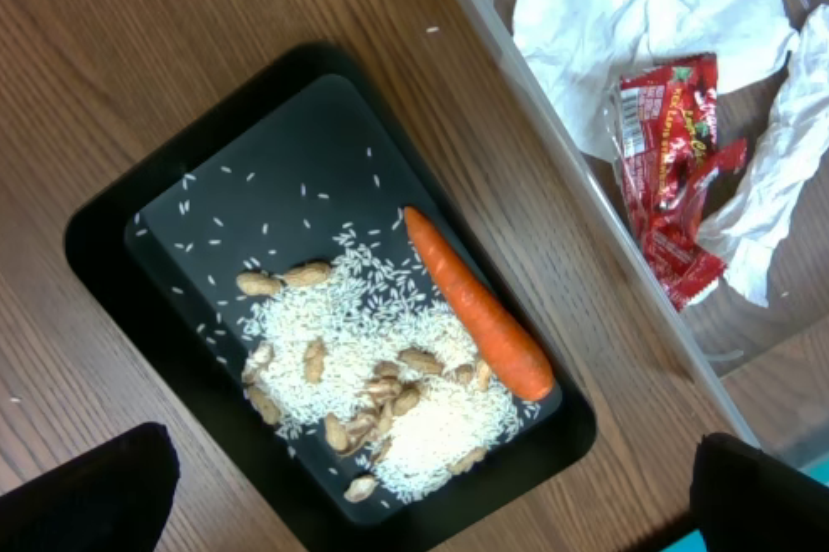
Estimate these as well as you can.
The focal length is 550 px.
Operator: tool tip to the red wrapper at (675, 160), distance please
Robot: approximately 25.4 centimetres
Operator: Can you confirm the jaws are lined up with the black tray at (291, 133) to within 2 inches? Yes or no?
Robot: no
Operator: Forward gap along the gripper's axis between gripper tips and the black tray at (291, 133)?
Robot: approximately 24.2 centimetres
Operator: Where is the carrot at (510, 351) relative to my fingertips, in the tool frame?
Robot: 4.2 centimetres to the right, 11.1 centimetres down and 18.8 centimetres forward
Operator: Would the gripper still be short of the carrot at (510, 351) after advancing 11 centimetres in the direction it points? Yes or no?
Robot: yes
